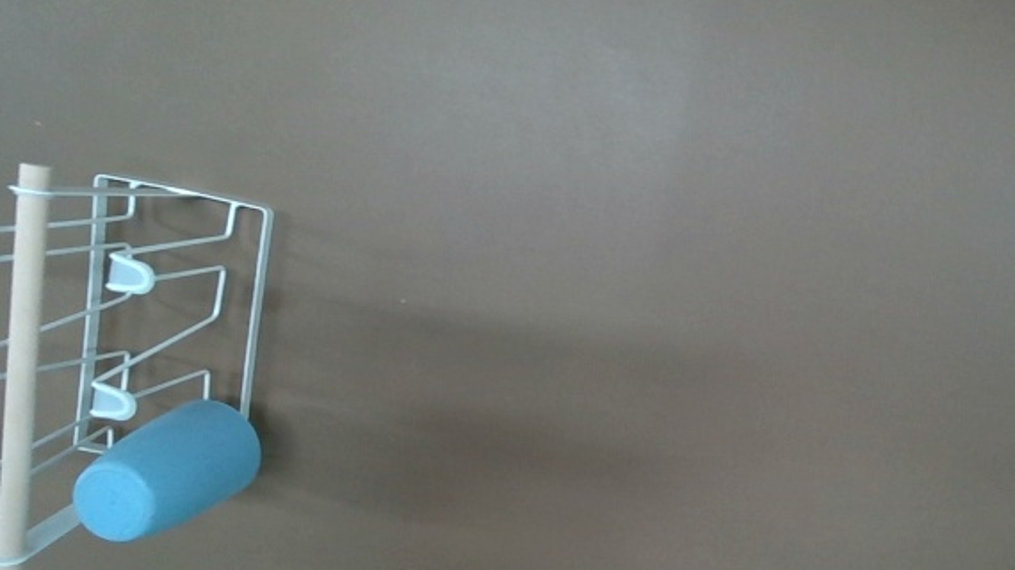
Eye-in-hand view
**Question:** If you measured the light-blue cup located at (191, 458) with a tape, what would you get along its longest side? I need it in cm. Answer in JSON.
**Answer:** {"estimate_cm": 14.1}

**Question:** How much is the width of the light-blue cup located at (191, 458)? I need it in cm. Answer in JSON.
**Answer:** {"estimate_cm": 7.1}

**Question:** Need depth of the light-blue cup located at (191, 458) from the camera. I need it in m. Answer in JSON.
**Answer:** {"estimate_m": 0.484}

